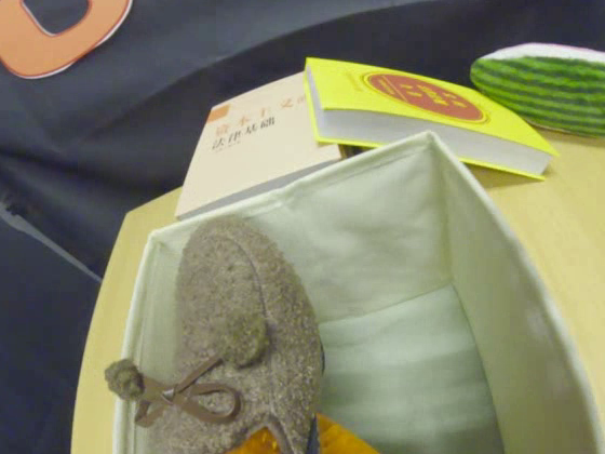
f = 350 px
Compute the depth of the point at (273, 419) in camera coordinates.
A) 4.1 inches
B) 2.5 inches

A

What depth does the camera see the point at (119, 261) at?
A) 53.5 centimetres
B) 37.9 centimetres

A

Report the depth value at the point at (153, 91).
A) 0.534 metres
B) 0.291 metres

A

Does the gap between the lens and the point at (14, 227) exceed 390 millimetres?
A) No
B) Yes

B

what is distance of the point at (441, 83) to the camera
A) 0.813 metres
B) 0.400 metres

B

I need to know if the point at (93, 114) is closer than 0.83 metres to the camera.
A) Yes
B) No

A

